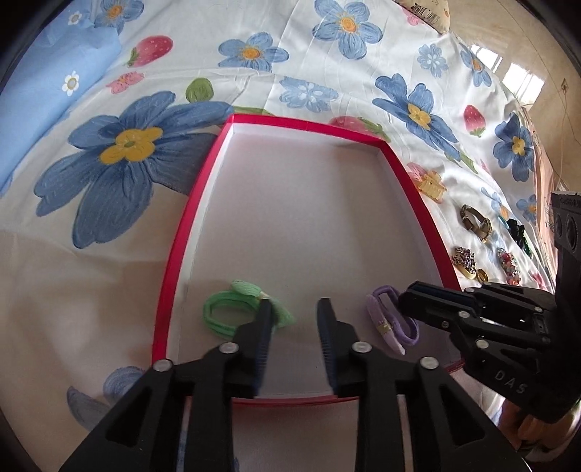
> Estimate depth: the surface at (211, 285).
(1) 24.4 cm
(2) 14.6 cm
2
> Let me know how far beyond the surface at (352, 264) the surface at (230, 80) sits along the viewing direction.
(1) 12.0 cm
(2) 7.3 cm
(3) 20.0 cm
1
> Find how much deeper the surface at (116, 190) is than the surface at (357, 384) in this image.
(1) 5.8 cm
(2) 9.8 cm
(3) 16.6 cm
2
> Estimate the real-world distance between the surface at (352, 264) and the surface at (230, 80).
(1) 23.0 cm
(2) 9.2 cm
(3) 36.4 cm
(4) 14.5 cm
3
